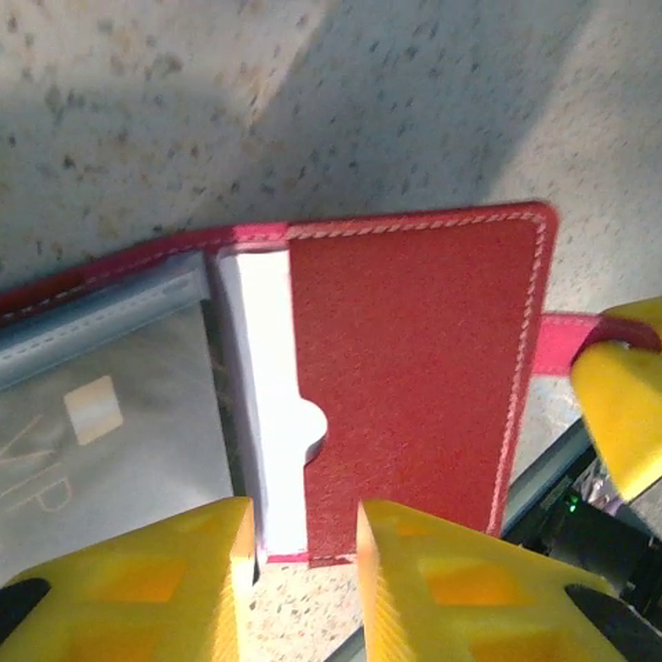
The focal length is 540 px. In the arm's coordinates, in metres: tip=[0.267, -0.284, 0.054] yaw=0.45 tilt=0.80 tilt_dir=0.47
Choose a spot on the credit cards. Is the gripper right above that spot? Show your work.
Credit cards: at (51, 442)
Where the gripper would land: (205, 451)
Error right in the picture ≈ -0.028 m
Error up in the picture ≈ 0.018 m
Picture right, in the arm's axes = (cos(yaw), sin(yaw)) = (cos(0.45), sin(0.45)) = (0.900, 0.435)
Picture up, in the arm's axes = (-sin(yaw), cos(yaw)) = (-0.435, 0.900)
Move = error right × picture right + error up × picture up = -0.028 × (0.900, 0.435) + 0.018 × (-0.435, 0.900) = (-0.033, 0.004) m
New position = tip + move = (0.267, -0.284) + (-0.033, 0.004) = (0.234, -0.280) m
Length of the move = √((-0.033)² + 0.004²) = 0.033 m
Lined up (within 0.02 m)? 0.033 ≥ 0.02, so no
